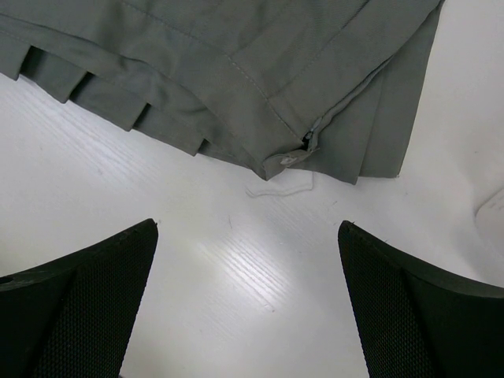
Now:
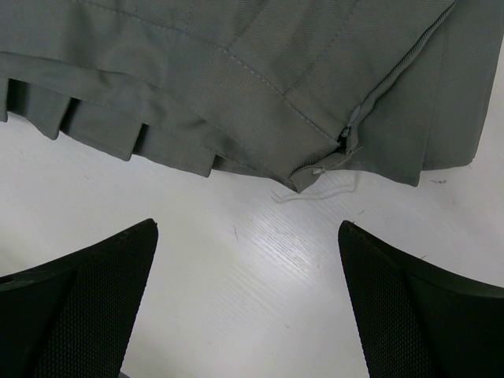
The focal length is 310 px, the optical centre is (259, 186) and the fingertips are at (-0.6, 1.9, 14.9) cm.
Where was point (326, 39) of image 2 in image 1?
[302, 65]
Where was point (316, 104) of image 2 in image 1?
[290, 110]
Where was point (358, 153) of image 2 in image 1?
[316, 154]
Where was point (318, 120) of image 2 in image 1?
[290, 122]
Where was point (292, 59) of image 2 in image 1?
[277, 74]
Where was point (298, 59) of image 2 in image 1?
[281, 75]
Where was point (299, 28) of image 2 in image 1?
[285, 53]
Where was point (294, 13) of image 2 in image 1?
[283, 42]
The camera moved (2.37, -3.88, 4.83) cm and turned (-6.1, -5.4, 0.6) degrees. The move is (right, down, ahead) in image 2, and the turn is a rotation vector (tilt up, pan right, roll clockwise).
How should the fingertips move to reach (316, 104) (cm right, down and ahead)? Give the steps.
Match in image 1: (290, 110)
Lens distortion: small
Without the rotation = (290, 110) rotated by (6.1, 5.4, -0.6) degrees = (320, 72)
Shift in y = 72 - 104 = -32 px
Pixels from centre = 72 - 186 = -114 px
Depth = (focal length * move down - pixels from centre * move ahead) / shift = (310 * (-3.88) - (-114) * 4.83) / (-32) = (-1202.8 - (-550.62)) / (-32) = -652.18 / (-32) = 20.4 cm
Right of the camera = (x - centre x) * depth / focal length = (316 - 259) * 20.4 / 310 = 3.8 cm
Down from the camera = (y - centre y) * depth / focal length = (104 - 186) * 20.4 / 310 = -5.4 cm
From the fingertips = (right, down, depth) - fingertips = (3.8, -5.4, 20.4) - (-0.6, 1.9, 14.9) = (4.4, -7.3, 5.5) cm
Between the fingers? no
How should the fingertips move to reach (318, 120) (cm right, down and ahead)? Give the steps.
Match in image 1: (290, 122)
Lens distortion: small
Without the rotation = (290, 122) rotated by (6.1, 5.4, -0.6) degrees = (320, 85)
Shift in y = 85 - 120 = -35 px
Pixels from centre = 85 - 186 = -101 px
Depth = (focal length * move down - pixels from centre * move ahead) / shift = (310 * (-3.88) - (-101) * 4.83) / (-35) = (-1202.8 - (-487.83)) / (-35) = -714.97 / (-35) = 20.4 cm
Right of the camera = (x - centre x) * depth / focal length = (318 - 259) * 20.4 / 310 = 3.9 cm
Down from the camera = (y - centre y) * depth / focal length = (120 - 186) * 20.4 / 310 = -4.3 cm
From the fingertips = (right, down, depth) - fingertips = (3.9, -4.3, 20.4) - (-0.6, 1.9, 14.9) = (4.5, -6.2, 5.5) cm
Between the fingers? no
